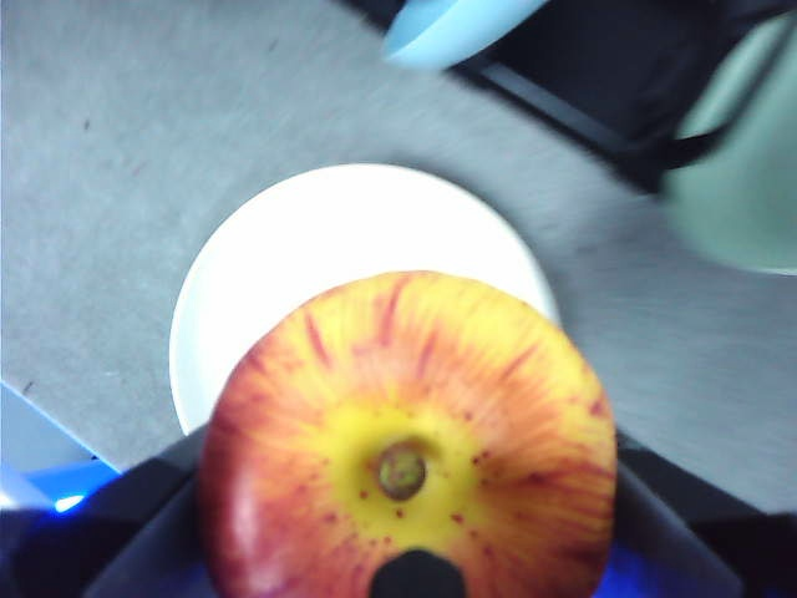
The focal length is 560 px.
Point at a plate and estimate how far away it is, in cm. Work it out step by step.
Location: (349, 248)
Opposite edges: (172, 325), (509, 224)
Span in pixels = √((509 - 172)² + (325 - 224)²) = 352 px
Physical span ≈ 18.6 cm
Depth = focal length × physical span / span in pixels = 560 × 18.6 / 352 = 29.6 cm
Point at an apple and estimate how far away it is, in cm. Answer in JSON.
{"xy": [410, 442], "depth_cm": 8.7}
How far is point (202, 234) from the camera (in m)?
0.327
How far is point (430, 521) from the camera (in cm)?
8.4
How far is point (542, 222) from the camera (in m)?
0.315
